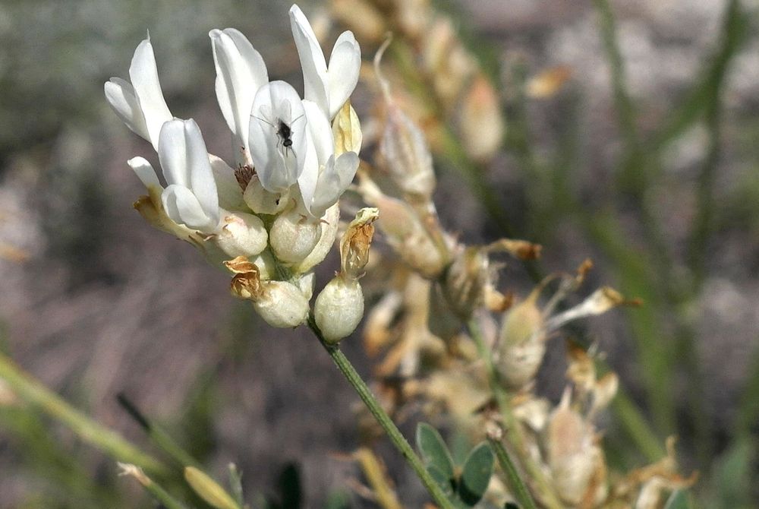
[request] is the camera less than 28 cm away from the white flower at column 237, row 81
Yes or no?
[reply] Yes.
[request] I'd like the distance from the camera to the small black fly at column 281, row 131.
[reply] From the lens, the small black fly at column 281, row 131 is about 11.5 cm away.
[request] How far into the scene is the seed pod at column 521, row 343, counting from the camera?
[reply] The camera's distance to the seed pod at column 521, row 343 comes out to 14.6 cm.
[request] Find the distance between the spot at column 310, row 180 and the camera.
[reply] The distance between the lens and the spot at column 310, row 180 is 11.9 cm.
[request] Report the depth value at the spot at column 416, row 244.
[reply] The spot at column 416, row 244 appears at a camera distance of 14.4 cm.
[request] The spot at column 281, row 172 vs the spot at column 363, row 11: is the first one nearer the camera? Yes or no?
[reply] Yes.
[request] how far the small black fly at column 281, row 131 from the seed pod at column 521, row 343
[reply] In the real scene, the small black fly at column 281, row 131 and the seed pod at column 521, row 343 are separated by 4.4 cm, point to point.
[request] How far is the white flower at column 237, row 81 located from the spot at column 281, row 172?
[reply] The spot at column 281, row 172 lies at a distance from the white flower at column 237, row 81 of about 1.2 cm.
